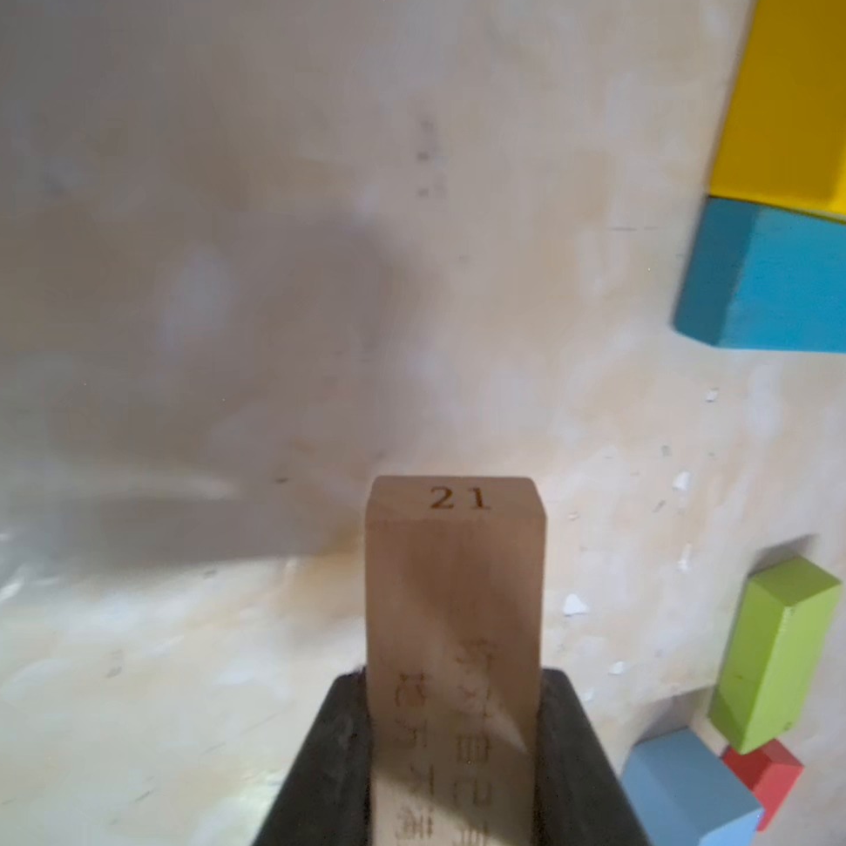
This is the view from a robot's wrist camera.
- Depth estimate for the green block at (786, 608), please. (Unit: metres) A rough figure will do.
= 0.18
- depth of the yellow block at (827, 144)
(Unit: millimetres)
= 108
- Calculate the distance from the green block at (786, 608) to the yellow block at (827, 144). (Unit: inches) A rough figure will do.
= 5
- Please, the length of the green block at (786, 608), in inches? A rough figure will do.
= 3
